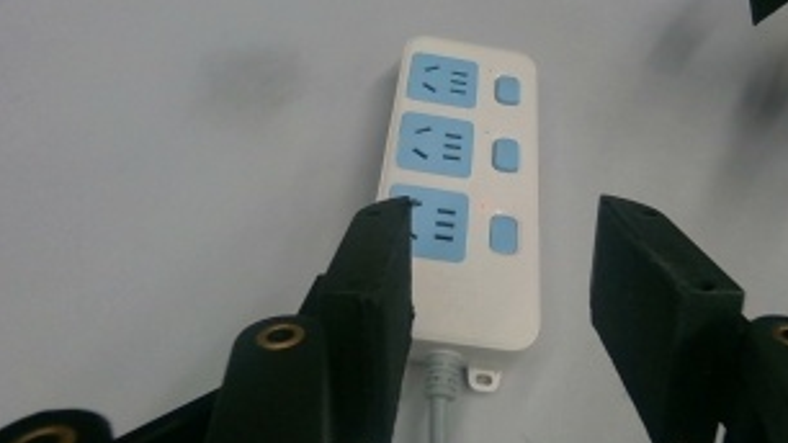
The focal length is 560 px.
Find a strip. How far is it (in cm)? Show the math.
Pixel: (467, 186)
Edges: (377, 195), (536, 193)
Size in the image = sqrt((536 - 377)^2 + (195 - 193)^2) = 159 px
Physical size: about 7.0 cm
Distance from the camera = focal length * physical size / size in the image = 560 * 7.0 / 159 = 24.7 cm
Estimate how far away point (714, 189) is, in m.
0.302
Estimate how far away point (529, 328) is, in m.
0.212
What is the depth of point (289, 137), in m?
0.281
